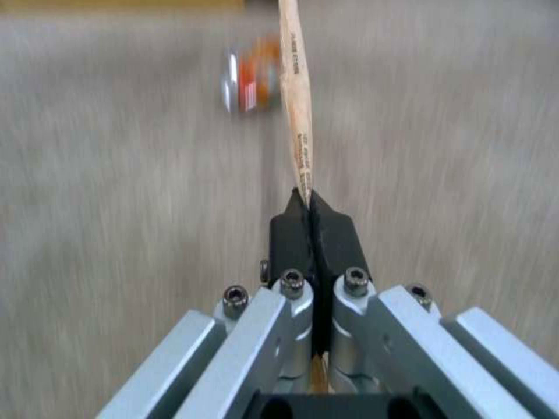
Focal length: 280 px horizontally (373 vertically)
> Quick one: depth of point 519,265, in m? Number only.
0.229
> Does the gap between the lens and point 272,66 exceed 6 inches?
yes
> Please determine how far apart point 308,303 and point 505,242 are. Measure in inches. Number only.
9.6
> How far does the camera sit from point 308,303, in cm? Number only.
8.9
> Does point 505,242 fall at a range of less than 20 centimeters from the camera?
no
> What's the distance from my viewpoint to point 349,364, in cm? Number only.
9.4
